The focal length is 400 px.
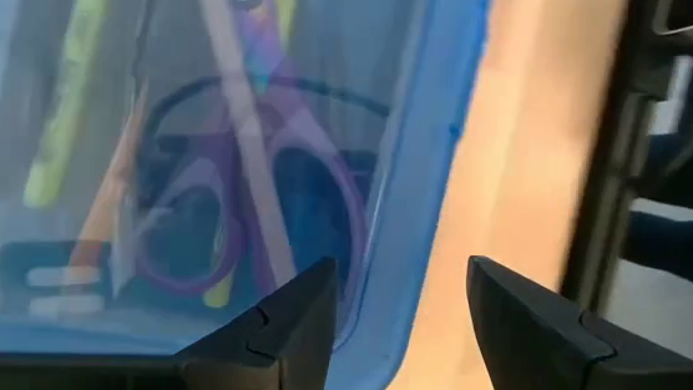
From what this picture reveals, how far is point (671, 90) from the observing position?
191 millimetres

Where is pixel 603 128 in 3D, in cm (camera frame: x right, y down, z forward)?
(12.0, -3.1, 18.6)

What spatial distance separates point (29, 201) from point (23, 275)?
2.4 centimetres

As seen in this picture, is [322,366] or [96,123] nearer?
[322,366]

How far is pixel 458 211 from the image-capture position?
0.553 ft

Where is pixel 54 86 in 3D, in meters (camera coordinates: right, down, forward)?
(-0.095, -0.035, 0.132)

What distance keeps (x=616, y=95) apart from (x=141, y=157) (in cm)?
20.5

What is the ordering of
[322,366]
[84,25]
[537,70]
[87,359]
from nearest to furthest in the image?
[87,359] < [322,366] < [84,25] < [537,70]

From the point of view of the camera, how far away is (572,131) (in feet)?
0.59

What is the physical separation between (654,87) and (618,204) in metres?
0.06

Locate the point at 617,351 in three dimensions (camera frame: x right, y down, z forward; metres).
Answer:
(0.039, 0.023, 0.057)

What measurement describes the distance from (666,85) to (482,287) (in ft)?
0.57

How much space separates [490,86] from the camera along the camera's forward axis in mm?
169

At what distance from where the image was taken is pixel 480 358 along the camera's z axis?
17.7 cm

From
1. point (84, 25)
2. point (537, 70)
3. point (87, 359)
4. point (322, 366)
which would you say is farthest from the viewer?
point (537, 70)

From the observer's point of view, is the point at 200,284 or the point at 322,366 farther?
the point at 200,284

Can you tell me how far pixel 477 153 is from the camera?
0.17 meters

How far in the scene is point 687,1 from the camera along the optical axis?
0.601ft

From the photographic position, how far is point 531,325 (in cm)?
7.0

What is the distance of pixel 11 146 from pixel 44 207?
2.1cm

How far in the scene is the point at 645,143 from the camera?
191mm

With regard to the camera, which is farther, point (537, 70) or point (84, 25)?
point (537, 70)

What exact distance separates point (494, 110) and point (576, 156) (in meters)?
0.05
